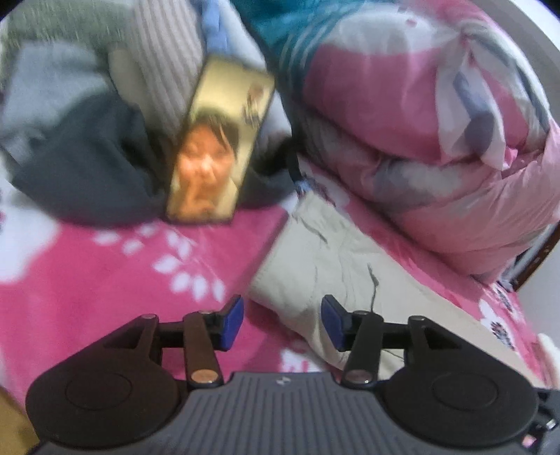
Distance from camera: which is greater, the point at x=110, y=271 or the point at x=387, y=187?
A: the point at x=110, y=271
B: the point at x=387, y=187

B

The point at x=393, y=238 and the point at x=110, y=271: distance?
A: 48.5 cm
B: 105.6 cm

A

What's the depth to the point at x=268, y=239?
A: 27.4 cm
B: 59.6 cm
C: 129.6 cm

A

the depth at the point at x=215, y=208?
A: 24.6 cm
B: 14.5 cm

A

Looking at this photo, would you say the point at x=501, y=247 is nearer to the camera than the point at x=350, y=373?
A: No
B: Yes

A

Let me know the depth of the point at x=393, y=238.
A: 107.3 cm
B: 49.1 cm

B

